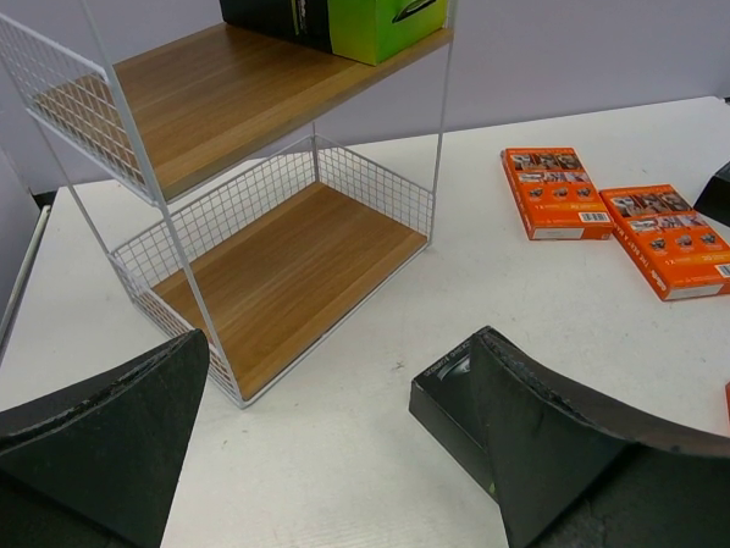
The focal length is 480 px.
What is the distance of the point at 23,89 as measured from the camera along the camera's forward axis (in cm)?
35.6

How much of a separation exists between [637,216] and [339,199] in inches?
14.67

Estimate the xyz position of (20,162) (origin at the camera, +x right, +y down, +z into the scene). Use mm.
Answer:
(-479, -154, 653)

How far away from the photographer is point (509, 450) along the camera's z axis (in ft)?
0.37

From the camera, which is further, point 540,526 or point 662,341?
point 662,341

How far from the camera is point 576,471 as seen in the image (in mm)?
78

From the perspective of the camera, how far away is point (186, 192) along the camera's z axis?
0.938 feet

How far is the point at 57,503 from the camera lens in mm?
74

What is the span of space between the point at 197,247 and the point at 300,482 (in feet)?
1.05

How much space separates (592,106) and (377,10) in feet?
2.00

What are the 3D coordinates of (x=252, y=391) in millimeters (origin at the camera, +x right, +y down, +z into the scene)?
(-106, 110, 446)

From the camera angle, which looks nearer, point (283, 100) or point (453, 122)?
point (283, 100)

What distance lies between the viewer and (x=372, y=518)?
1.243 feet

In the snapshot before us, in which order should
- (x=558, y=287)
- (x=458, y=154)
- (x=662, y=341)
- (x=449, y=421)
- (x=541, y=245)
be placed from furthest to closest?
(x=458, y=154), (x=541, y=245), (x=558, y=287), (x=662, y=341), (x=449, y=421)

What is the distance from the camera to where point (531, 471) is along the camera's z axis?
0.321 feet

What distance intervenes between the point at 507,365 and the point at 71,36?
675 millimetres

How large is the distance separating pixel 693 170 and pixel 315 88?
620 millimetres

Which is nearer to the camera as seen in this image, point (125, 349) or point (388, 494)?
point (388, 494)

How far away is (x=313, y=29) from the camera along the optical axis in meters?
0.39

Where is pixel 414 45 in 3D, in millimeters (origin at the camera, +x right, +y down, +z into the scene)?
(40, -185, 391)

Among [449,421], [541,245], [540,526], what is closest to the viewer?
[540,526]

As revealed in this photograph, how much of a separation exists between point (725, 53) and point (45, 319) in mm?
1069

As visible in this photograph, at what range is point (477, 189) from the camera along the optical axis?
675 mm
